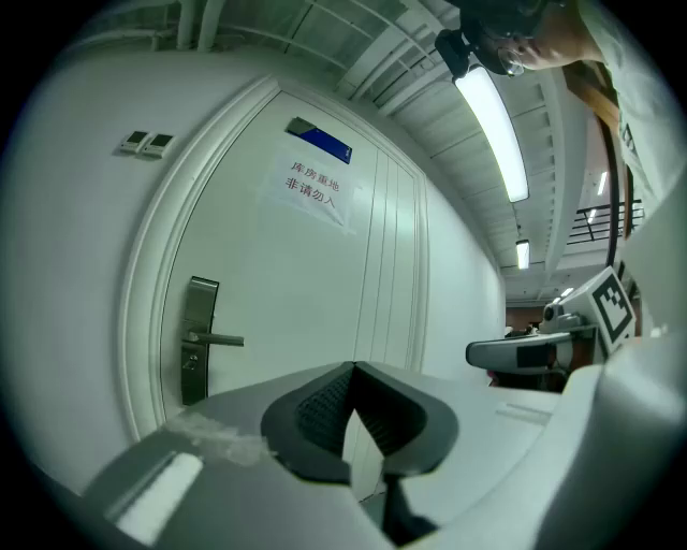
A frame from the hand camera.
For the log: distance between the point at [354, 183] and the blue sign near [319, 143]? Reply in plain English. Answer: The segment joining the point at [354, 183] and the blue sign near [319, 143] has a length of 226 mm.
Next, the distance between the point at [367, 259] and the point at [232, 265]. Reply in plain English. Answer: The vector from the point at [367, 259] to the point at [232, 265] has a length of 454 mm.
Which is nearer to the camera, would you say: the point at [354, 183] or the point at [440, 162]? Reply in plain English. Answer: Comparing the point at [354, 183] with the point at [440, 162], the nearer to the camera is the point at [354, 183].
Does the camera see the blue sign near [319, 143] from a shorter distance than the point at [232, 265]? Answer: No
